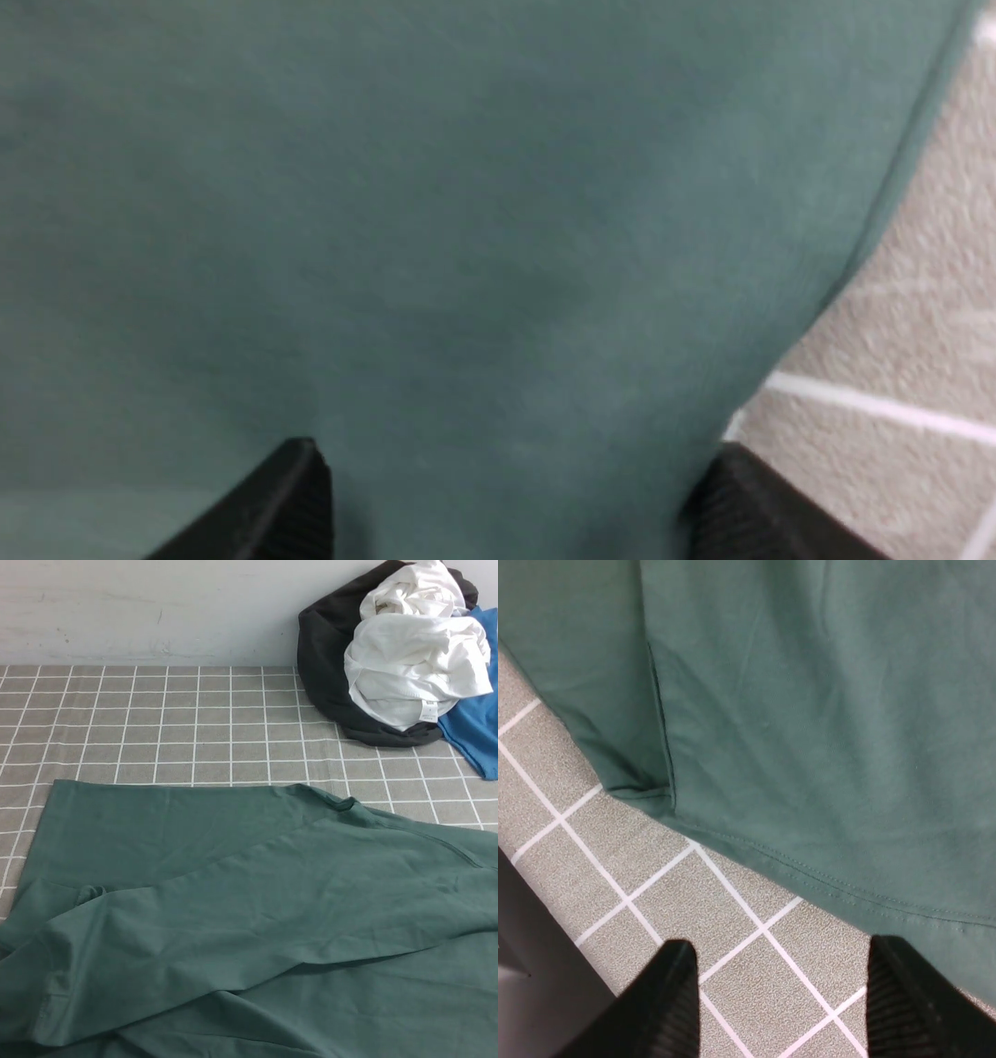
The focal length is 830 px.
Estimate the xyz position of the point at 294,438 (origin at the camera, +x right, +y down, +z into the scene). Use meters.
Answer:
(-0.028, 0.022, 0.114)

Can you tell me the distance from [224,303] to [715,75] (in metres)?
0.072

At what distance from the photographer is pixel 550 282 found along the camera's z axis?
11.1cm

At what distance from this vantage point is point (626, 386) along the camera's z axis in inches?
4.46

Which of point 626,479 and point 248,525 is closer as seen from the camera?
point 248,525

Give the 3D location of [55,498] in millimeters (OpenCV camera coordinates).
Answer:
(-70, 35, 133)

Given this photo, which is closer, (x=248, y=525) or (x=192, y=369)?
(x=248, y=525)

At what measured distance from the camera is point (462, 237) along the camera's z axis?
0.362ft

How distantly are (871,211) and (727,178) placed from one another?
1.8 cm

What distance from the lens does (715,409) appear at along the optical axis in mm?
114

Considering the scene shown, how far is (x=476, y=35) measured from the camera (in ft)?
0.328

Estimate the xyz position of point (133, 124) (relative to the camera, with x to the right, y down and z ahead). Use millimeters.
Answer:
(-48, -20, 110)

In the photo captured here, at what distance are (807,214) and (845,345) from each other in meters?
0.021

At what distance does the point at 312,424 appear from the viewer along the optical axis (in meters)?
0.123

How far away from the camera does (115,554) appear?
0.135 m

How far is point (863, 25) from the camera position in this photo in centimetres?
9.6

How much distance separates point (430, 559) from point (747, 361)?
0.188 feet

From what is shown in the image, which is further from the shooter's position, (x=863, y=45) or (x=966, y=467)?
(x=966, y=467)

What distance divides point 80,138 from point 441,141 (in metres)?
0.049

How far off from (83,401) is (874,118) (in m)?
0.116

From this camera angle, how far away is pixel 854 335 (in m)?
0.112
